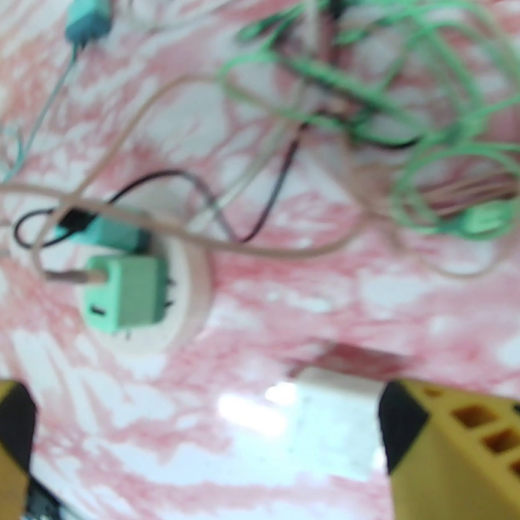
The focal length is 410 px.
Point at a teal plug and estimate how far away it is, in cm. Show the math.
Pixel: (133, 296)
Opposite edges: (124, 329), (126, 254)
Apparent size = √((126 − 124)² + (329 − 254)²) = 75 px
Real size ≈ 4.0 cm
Depth = focal length × real size / apparent size = 410 × 4.0 / 75 = 21.9 cm
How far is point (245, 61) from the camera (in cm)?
25.5
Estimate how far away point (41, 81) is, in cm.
38.3
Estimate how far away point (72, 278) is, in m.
0.187
